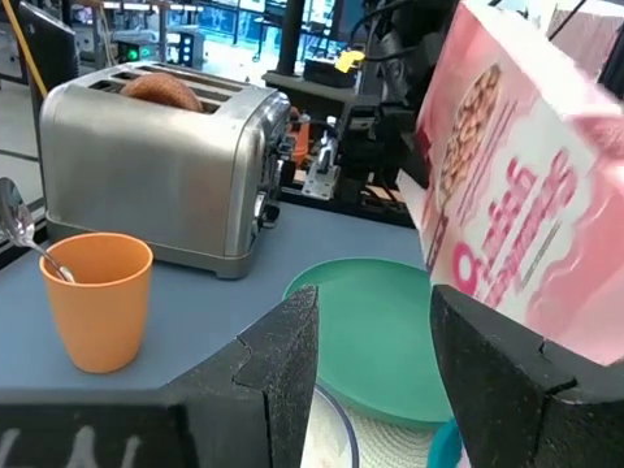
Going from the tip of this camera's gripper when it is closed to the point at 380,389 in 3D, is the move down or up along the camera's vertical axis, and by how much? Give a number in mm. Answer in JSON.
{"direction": "down", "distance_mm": 127}

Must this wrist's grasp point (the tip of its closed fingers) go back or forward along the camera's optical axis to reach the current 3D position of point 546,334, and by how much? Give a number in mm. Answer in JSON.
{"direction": "forward", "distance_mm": 86}

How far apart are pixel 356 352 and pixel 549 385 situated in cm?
38.8

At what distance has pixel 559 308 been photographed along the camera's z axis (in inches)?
7.43

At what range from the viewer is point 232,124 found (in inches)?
18.32

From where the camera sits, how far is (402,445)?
352 mm

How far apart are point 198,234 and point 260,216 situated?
0.259 ft

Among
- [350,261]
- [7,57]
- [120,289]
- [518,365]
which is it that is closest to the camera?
[518,365]

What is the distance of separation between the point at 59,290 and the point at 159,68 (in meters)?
0.391

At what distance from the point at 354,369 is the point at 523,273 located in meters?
0.231

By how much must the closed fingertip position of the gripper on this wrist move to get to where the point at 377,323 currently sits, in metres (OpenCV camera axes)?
(0.059, 0.082, 0.371)

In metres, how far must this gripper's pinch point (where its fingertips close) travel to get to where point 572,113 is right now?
0.165

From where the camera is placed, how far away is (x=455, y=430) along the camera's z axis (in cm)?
30.2

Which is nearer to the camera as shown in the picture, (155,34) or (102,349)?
(102,349)

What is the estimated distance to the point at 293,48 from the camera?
3.592 ft

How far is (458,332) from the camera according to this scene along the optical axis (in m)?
0.085

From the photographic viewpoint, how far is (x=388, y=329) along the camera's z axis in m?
0.474

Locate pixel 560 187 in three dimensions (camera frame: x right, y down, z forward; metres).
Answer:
(0.121, -0.022, 0.197)

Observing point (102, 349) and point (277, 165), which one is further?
point (277, 165)

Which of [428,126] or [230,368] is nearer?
[230,368]

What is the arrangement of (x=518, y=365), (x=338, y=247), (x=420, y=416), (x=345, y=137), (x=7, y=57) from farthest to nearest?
(x=7, y=57) > (x=338, y=247) > (x=345, y=137) > (x=420, y=416) > (x=518, y=365)

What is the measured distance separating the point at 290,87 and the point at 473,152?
849mm

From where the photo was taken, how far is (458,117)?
317 mm

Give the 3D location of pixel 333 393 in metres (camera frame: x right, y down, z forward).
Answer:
(0.019, 0.139, 0.366)

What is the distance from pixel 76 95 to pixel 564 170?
0.472 m

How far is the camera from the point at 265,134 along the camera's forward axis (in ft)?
1.639

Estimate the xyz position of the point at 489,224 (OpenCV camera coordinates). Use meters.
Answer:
(0.114, -0.006, 0.263)
